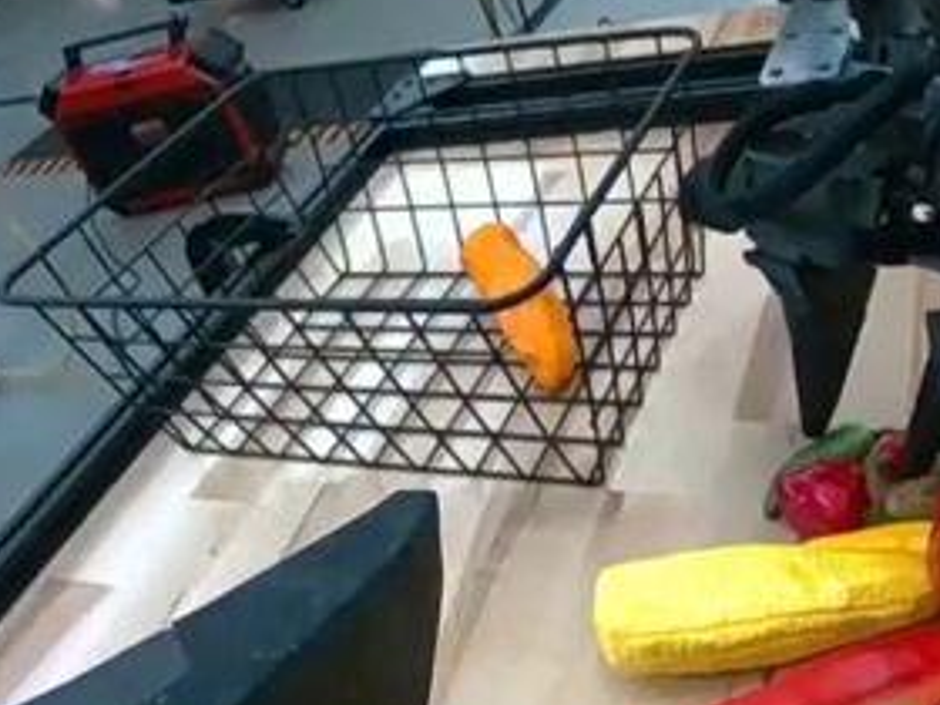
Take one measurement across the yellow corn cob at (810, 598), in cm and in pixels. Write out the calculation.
Real size ~ 11.4 cm
Opposite edges: (595, 627), (931, 582)
Size in the image = sqrt((931 - 595)**2 + (627 - 582)**2) = 339 px
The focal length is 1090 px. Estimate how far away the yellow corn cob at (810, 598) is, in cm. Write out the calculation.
Depth = focal length * real size / size in the image = 1090 * 11.4 / 339 = 36.7 cm
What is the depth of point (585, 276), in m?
0.603
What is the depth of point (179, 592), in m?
0.478
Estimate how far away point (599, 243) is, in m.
0.628
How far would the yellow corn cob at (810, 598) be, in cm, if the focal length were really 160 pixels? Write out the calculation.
Depth = focal length * real size / size in the image = 160 * 11.4 / 339 = 5.4 cm
